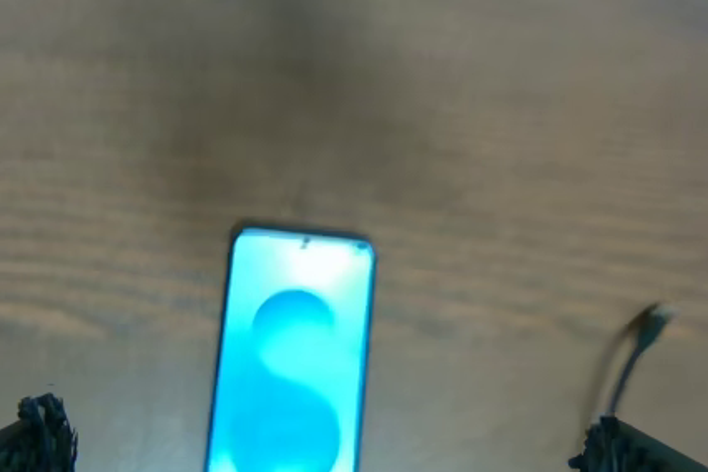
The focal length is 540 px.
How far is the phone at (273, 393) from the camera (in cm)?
27.0
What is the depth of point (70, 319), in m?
0.265
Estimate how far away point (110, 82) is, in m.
0.281
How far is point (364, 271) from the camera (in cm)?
28.1
